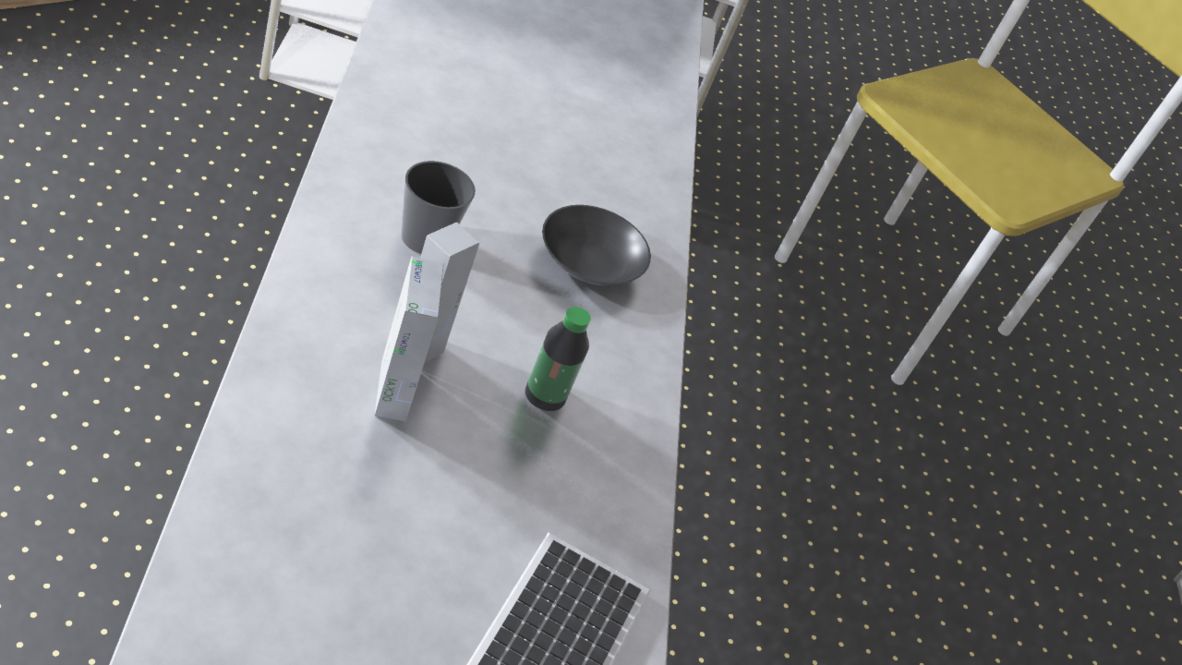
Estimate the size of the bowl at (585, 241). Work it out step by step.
Actual size ≈ 15.4 cm
Edges: (543, 224), (647, 266)
Size in the image = √((647 − 543)² + (266 − 224)²) = 112 px
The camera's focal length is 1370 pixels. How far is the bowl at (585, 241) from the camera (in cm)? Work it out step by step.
Distance from the camera = focal length × actual size / size in the image = 1370 × 15.4 / 112 = 188.4 cm
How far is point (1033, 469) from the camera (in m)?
2.784
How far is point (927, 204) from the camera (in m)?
3.338
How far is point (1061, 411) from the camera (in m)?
2.940
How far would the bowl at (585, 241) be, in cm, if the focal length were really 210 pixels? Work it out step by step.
Distance from the camera = focal length × actual size / size in the image = 210 × 15.4 / 112 = 28.9 cm
